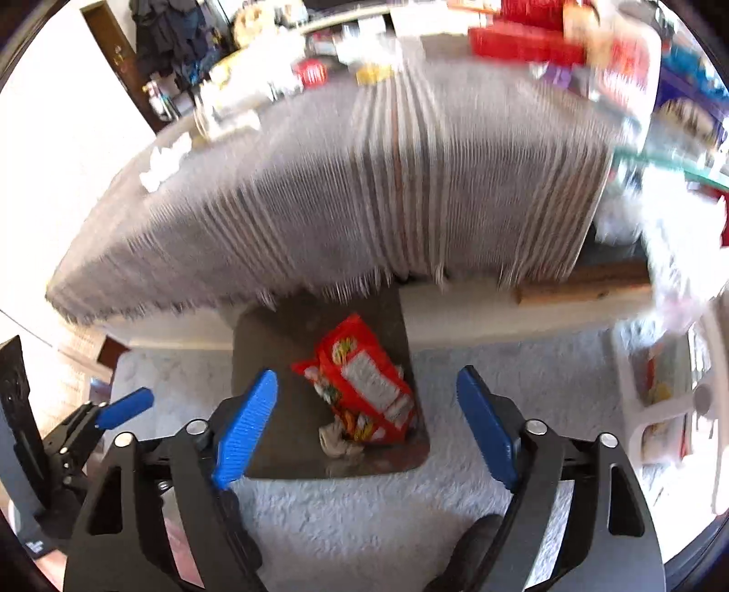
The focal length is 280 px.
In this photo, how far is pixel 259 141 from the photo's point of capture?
19.0 cm

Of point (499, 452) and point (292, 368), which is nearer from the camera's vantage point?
point (499, 452)

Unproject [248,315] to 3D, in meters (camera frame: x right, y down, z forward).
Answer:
(-0.135, 0.018, 0.310)

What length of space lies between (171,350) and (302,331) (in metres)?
0.516

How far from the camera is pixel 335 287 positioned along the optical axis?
0.257 m

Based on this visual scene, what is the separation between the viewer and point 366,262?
0.753 ft

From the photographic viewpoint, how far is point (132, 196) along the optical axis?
268 millimetres

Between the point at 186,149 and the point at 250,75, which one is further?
the point at 186,149

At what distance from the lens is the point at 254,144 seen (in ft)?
0.629

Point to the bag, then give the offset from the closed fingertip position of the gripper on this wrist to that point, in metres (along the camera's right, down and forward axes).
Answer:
[365,383], offset (0.001, 0.074, 0.232)

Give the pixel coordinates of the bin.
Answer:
(274, 337)

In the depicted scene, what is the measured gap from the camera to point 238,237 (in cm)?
19.9

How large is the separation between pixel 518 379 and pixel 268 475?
1.284 ft

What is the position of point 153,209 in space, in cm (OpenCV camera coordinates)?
(-19.9, -8.6, 20.1)

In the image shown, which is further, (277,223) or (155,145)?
(155,145)

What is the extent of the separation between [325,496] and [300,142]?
0.486 metres

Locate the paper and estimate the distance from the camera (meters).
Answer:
(337, 440), 0.383 meters

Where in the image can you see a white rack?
[675, 392]

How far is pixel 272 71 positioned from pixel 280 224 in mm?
211

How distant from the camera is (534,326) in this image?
0.396 metres

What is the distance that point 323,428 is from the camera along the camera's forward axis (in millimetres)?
386
